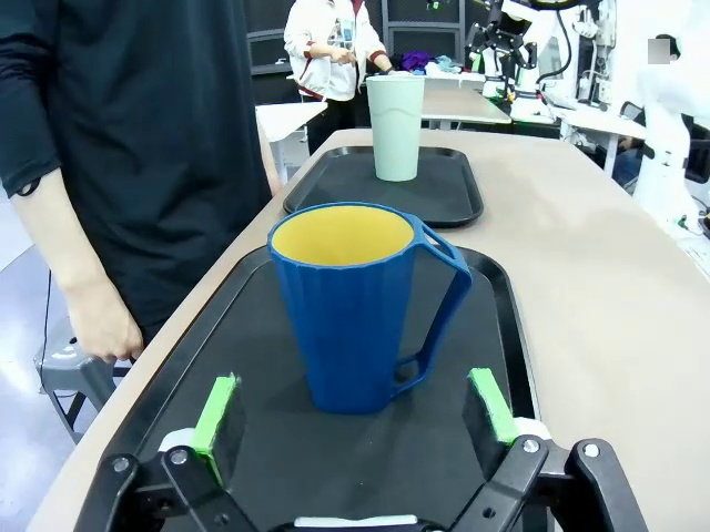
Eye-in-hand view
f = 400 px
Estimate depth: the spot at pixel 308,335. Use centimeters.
20.6

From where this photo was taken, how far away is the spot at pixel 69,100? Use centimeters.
31.0

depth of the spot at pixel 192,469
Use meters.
0.085

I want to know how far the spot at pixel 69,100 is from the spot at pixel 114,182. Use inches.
4.2

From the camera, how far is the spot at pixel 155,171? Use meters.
0.390

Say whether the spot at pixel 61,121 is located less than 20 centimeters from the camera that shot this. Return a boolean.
false

